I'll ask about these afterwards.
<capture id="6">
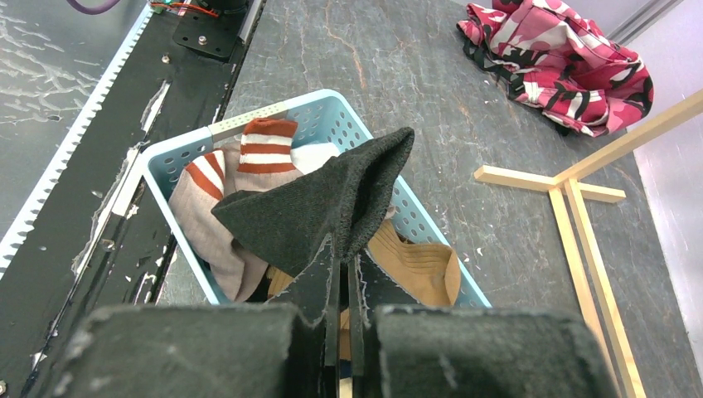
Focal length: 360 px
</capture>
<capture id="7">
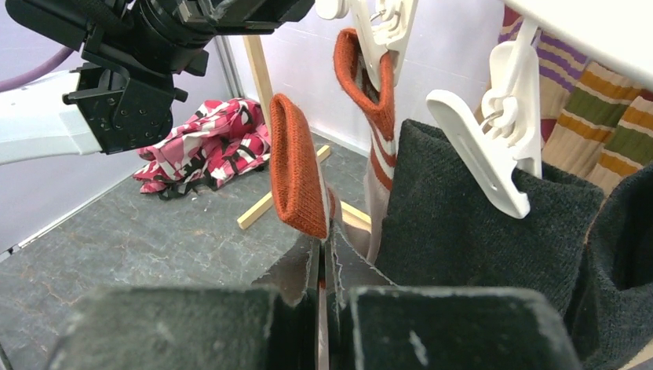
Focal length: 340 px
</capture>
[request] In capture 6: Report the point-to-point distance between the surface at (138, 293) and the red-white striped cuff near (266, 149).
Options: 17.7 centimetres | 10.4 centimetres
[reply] 17.7 centimetres
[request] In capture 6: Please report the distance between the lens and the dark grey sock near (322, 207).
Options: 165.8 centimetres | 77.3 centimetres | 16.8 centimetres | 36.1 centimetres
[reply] 16.8 centimetres
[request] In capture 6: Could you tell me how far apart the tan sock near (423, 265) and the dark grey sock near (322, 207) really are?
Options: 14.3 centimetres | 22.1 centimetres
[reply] 22.1 centimetres
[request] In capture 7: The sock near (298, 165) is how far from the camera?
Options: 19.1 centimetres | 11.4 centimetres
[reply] 11.4 centimetres
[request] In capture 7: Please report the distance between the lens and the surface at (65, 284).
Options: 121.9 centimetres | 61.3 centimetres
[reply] 61.3 centimetres
